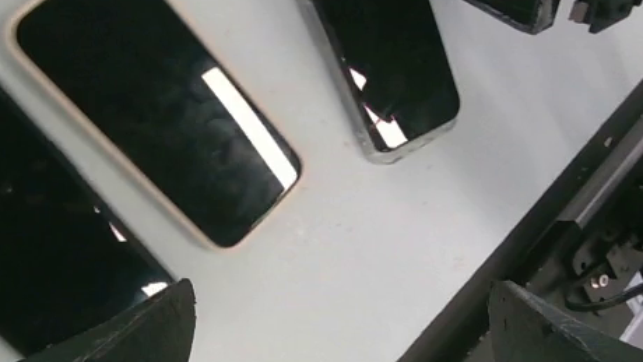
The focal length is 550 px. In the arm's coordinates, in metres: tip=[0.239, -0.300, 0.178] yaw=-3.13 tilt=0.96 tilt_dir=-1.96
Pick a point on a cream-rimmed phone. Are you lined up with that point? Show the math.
Cream-rimmed phone: pixel (153, 99)
Where the gripper would land if lowered straight down: (194, 255)
Offset right in the image ≈ -0.022 m
Offset up in the image ≈ 0.079 m
Image right, in the arm's axes = (cos(yaw), sin(yaw)) = (cos(-3.13), sin(-3.13)) = (-1.000, -0.012)
Image up, in the arm's axes = (-sin(yaw), cos(yaw)) = (0.012, -1.000)
Move = offset right × image right + offset up × image up = -0.022 × (-1.000, -0.012) + 0.079 × (0.012, -1.000) = (0.023, -0.079) m
New position = tip + move = (0.239, -0.300) + (0.023, -0.079) = (0.262, -0.379) m
Length of the move = √(0.023² + (-0.079)²) = 0.082 m
Lined up (within 0.02 m)? 0.082 ≥ 0.02, so no
